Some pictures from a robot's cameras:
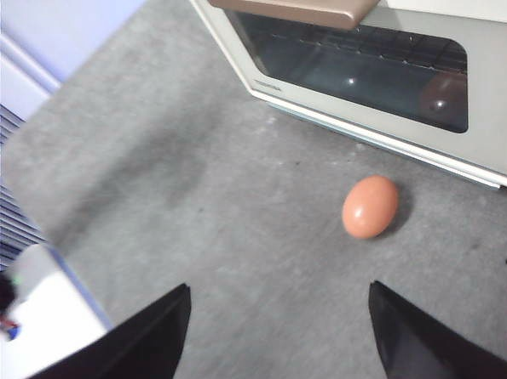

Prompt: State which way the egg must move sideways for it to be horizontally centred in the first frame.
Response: Left

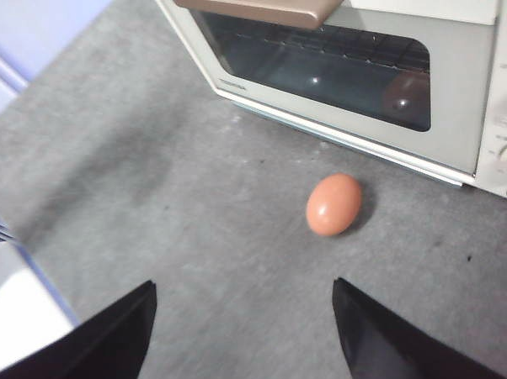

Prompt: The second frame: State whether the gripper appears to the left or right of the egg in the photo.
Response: Left

